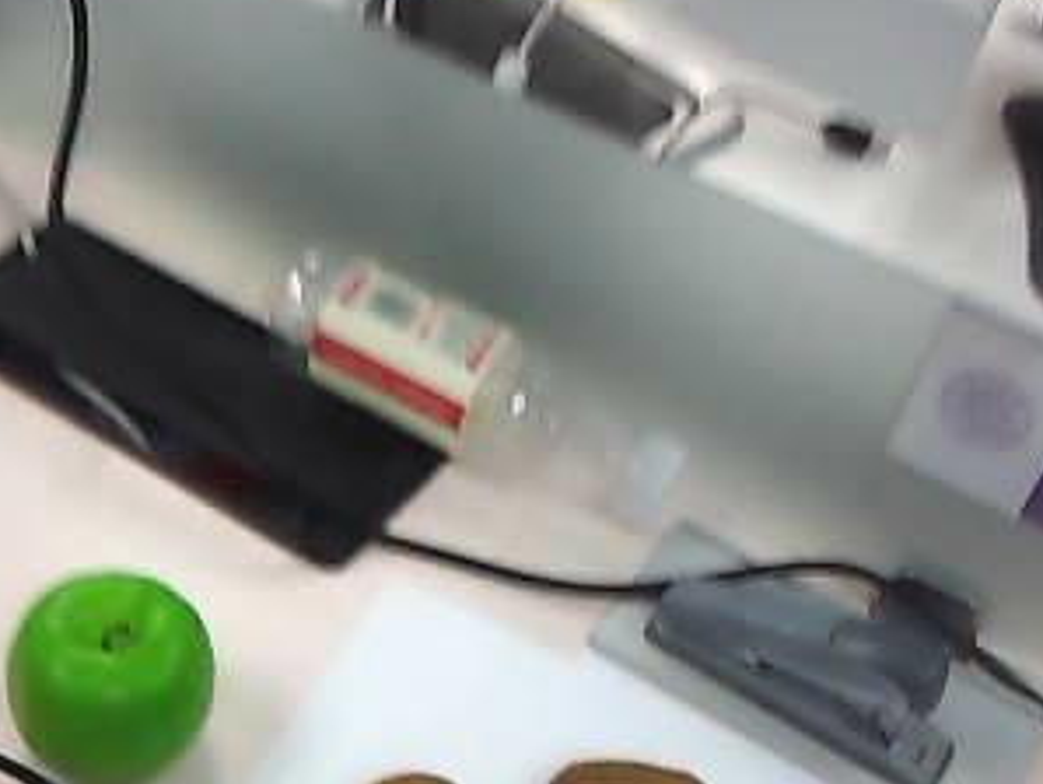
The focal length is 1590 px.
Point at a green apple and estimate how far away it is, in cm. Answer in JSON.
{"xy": [113, 670], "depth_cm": 58.4}
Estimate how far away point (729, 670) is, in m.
0.685
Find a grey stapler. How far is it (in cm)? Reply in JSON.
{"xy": [852, 677], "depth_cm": 64.6}
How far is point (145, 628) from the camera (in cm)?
59.6
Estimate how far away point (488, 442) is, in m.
0.743
